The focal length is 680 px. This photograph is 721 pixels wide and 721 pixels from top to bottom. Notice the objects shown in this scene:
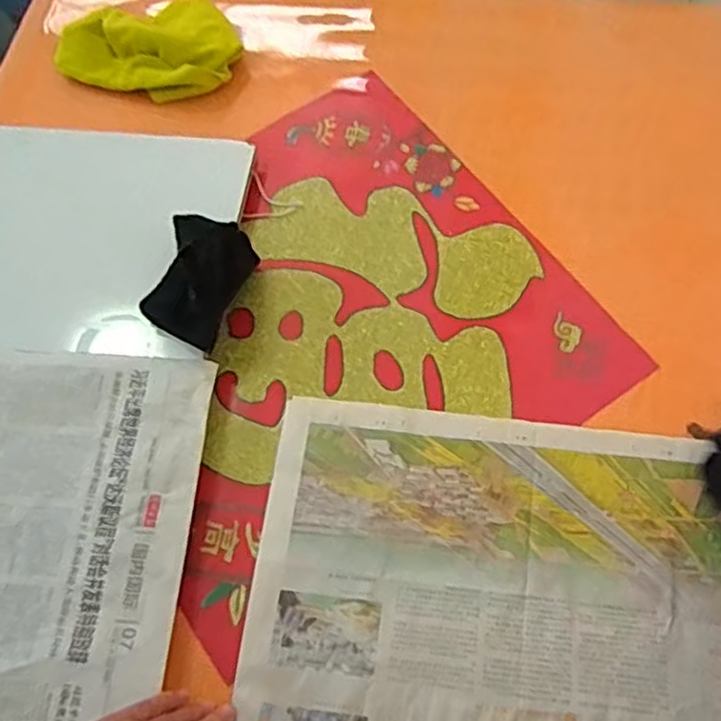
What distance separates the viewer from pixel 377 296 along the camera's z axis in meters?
0.598

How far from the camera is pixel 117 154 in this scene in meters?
0.669

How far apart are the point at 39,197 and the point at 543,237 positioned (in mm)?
467

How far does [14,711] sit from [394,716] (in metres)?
0.253

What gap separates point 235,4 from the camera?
2.591 ft

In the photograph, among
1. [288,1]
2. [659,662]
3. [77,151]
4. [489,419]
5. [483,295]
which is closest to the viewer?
[659,662]

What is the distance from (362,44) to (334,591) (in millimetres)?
571

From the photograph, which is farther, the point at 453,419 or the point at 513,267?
the point at 513,267

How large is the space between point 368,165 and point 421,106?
0.307 ft

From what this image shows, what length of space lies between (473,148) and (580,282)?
172 mm

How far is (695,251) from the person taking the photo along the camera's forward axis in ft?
1.925

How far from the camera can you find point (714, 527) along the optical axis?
19.07 inches

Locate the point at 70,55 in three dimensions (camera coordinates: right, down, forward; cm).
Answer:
(-29.8, -31.3, 74.4)

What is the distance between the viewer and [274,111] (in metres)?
0.732

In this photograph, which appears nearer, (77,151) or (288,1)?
(77,151)

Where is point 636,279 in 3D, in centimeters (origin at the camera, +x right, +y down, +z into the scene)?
(24.1, -7.1, 58.6)

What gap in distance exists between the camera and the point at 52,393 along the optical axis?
55.7 cm

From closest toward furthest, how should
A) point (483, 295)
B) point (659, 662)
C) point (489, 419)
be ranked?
1. point (659, 662)
2. point (489, 419)
3. point (483, 295)

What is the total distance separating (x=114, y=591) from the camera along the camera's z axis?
19.07 inches

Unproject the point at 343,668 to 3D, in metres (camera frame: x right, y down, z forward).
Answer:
(-0.012, 0.215, 0.462)

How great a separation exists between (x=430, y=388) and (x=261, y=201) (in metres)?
0.251

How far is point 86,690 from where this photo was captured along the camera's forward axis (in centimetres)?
45.5

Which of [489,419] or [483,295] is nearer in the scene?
[489,419]
